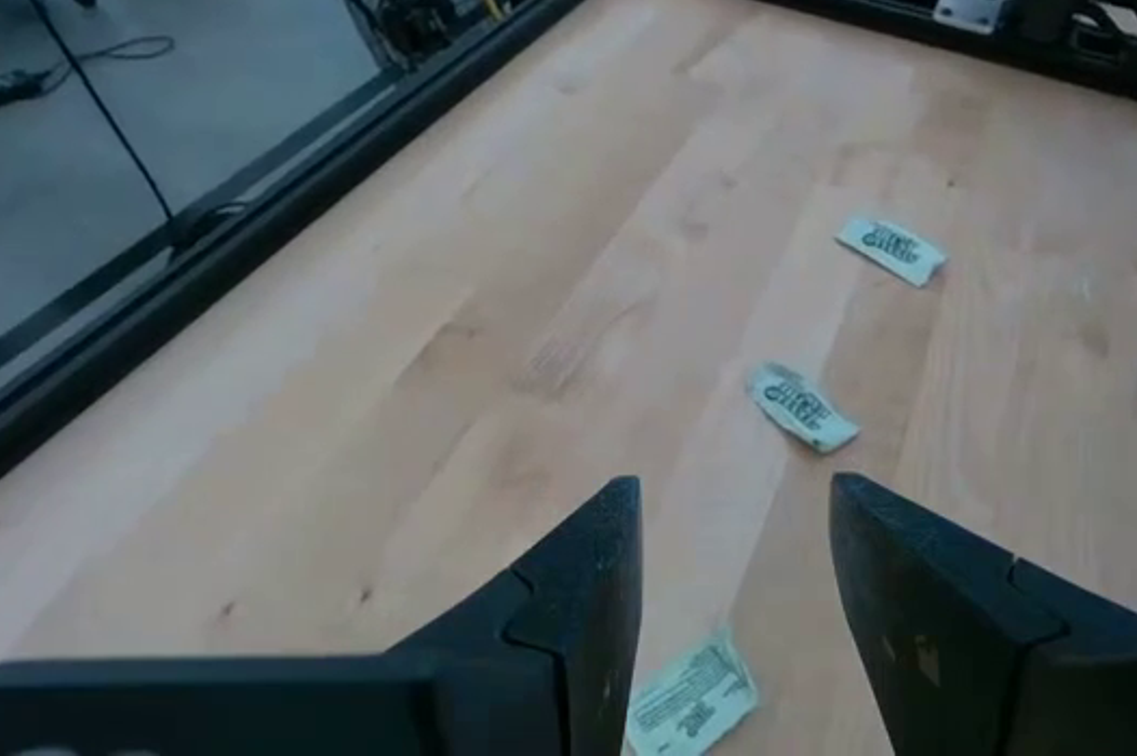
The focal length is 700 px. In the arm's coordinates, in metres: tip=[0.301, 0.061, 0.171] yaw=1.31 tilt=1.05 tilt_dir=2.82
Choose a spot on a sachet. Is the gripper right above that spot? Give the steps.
Sachet: at (694, 694)
Spot straight below the gripper: (647, 753)
Error right in the image: about 0.016 m
Error up in the image: about 0.020 m
Image right, in the arm's axes = (cos(yaw), sin(yaw)) = (cos(1.31), sin(1.31)) = (0.258, 0.966)
Image up, in the arm's axes = (-sin(yaw), cos(yaw)) = (-0.966, 0.258)
Move = error right * image right + error up * image up = 0.016 * (0.258, 0.966) + 0.020 * (-0.966, 0.258) = (-0.015, 0.021) m
Goal = tip + move = (0.301, 0.061) + (-0.015, 0.021) = (0.286, 0.082) m
Length of the move = sqrt((-0.015)^2 + 0.021^2) = 0.026 m
Lined up (within 0.02 m)? 0.026 >= 0.02, so no
